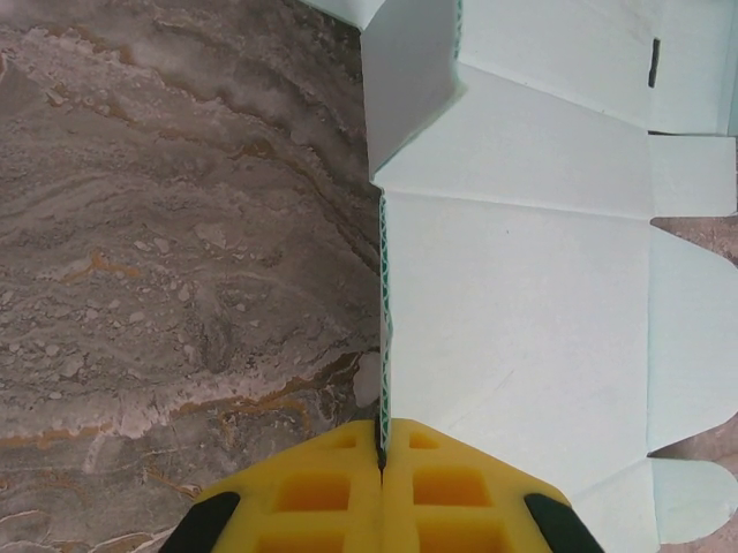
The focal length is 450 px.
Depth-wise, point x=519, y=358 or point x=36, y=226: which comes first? Point x=36, y=226
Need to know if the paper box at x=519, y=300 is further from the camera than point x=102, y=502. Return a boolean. True
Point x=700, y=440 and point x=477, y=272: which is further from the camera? Point x=700, y=440
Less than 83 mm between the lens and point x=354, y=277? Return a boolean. False
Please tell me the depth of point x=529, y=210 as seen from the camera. Approx. 168 mm
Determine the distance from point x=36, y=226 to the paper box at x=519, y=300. Approx. 159 mm
